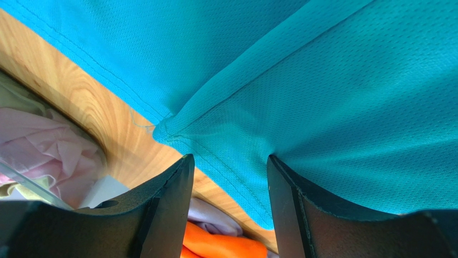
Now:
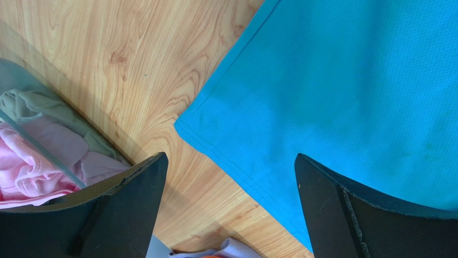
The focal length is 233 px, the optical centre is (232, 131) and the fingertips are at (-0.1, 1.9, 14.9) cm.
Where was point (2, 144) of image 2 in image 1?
out of view
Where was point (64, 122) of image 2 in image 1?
out of view
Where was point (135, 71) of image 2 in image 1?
out of view
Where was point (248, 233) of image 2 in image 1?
[212, 196]
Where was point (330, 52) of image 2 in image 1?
out of view
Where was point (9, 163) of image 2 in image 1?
out of view
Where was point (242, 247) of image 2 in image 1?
[207, 208]
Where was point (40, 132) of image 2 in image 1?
out of view
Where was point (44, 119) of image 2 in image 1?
out of view
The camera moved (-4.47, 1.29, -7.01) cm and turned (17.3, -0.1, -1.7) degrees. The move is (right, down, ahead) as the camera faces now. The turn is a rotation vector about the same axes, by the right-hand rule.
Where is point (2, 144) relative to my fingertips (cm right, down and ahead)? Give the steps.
In image 1: out of view, so can't triangulate
Depth ≈ 23.9 cm
Right of the camera ≈ -23.9 cm
Down from the camera ≈ 1.4 cm
From the fingertips = (right, down, depth) - fingertips = (-23.9, 1.4, 23.9) - (-0.1, 1.9, 14.9) = (-23.8, -0.5, 9.0) cm
Is that point where the fingertips would close? no
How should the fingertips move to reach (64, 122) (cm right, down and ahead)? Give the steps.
In image 1: out of view, so can't triangulate
Depth ≈ 29.4 cm
Right of the camera ≈ -21.5 cm
Down from the camera ≈ -1.1 cm
From the fingertips = (right, down, depth) - fingertips = (-21.5, -1.1, 29.4) - (-0.1, 1.9, 14.9) = (-21.4, -3.0, 14.5) cm
Is that point where the fingertips would close? no
